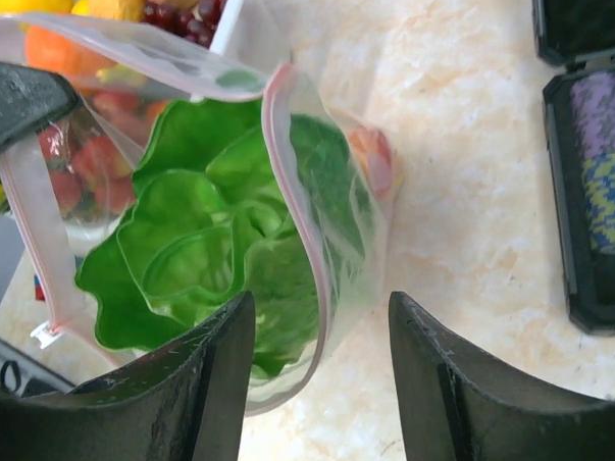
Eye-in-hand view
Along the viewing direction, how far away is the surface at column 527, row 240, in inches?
Close to 14.7 in.

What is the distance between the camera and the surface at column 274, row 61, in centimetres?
Roughly 51.9 cm from the viewpoint.

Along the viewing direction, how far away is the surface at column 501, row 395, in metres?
Looks like 0.066 m.

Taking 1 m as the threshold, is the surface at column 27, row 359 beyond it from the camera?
No.

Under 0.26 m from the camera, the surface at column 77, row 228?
Yes.

